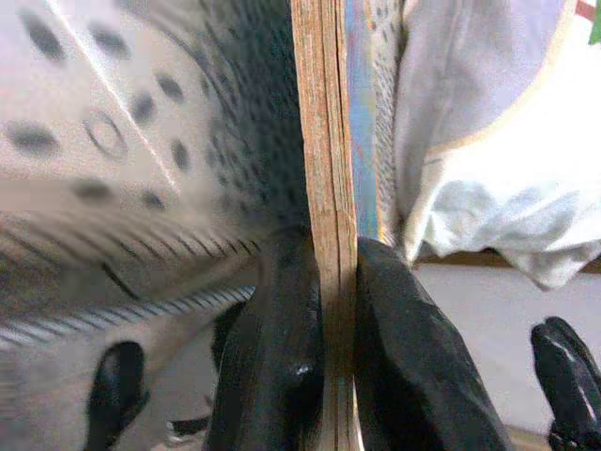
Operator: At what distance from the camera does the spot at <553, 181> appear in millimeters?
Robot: 268
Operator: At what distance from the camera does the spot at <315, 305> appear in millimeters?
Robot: 66
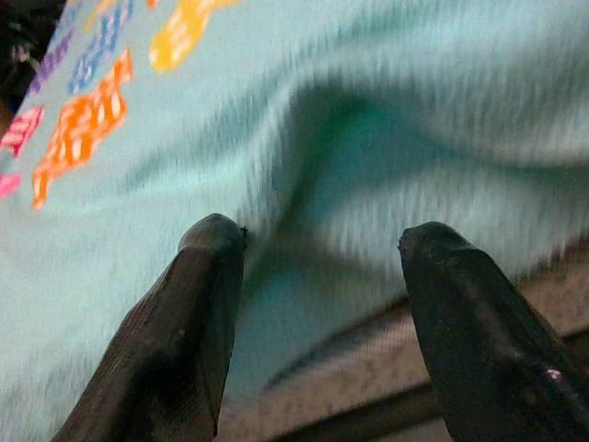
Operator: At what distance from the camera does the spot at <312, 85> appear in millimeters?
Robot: 86
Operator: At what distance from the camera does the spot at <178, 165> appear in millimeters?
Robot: 143
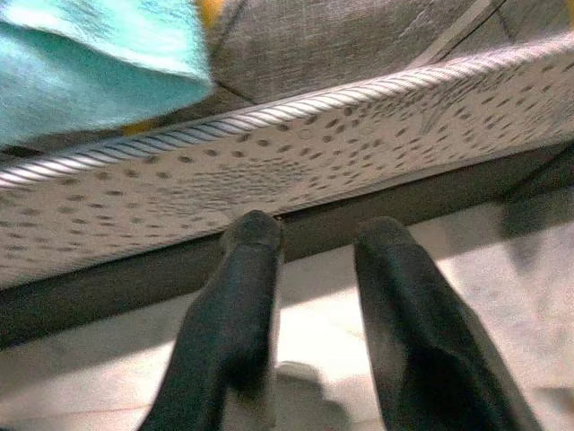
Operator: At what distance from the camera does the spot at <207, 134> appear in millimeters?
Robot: 163
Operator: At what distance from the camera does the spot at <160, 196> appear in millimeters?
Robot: 198
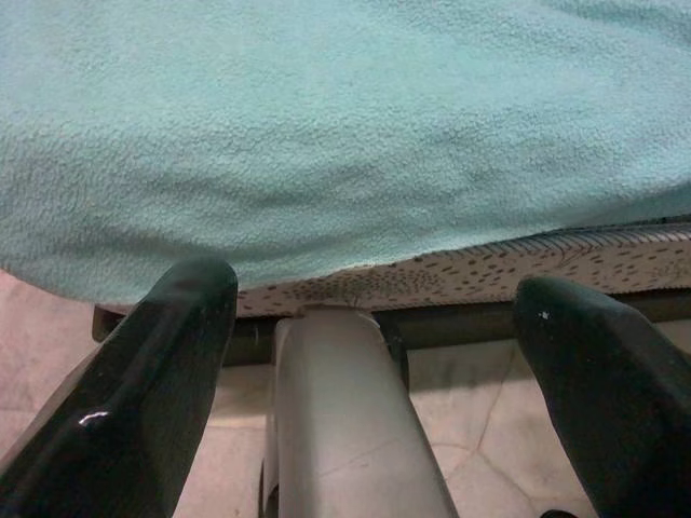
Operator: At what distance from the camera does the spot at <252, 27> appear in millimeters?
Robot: 187
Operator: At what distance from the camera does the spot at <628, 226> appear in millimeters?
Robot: 252
